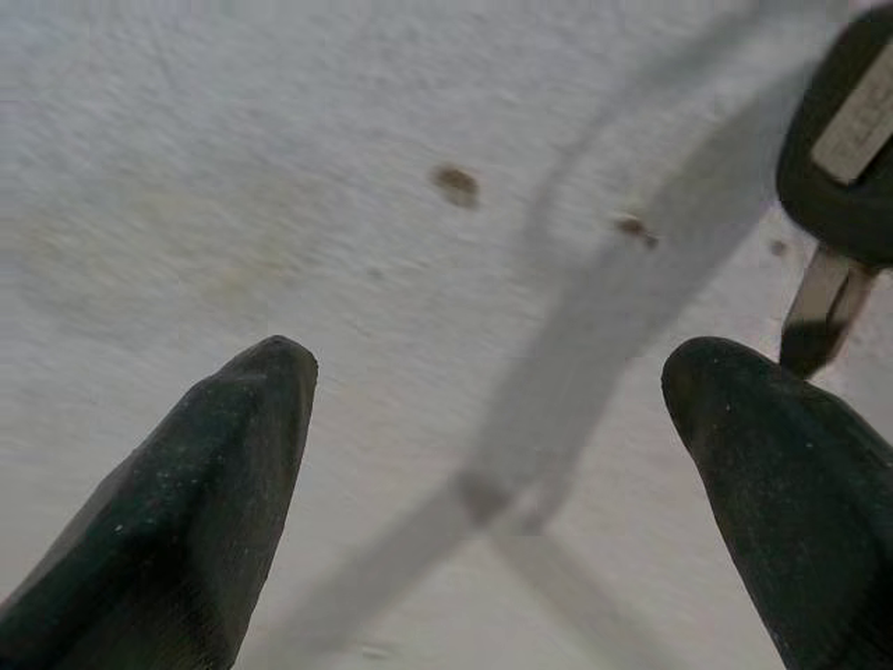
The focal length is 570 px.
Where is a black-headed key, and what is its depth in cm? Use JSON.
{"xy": [835, 164], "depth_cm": 9.1}
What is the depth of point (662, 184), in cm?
10.1
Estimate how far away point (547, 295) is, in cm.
11.9
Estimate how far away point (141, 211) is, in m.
0.120
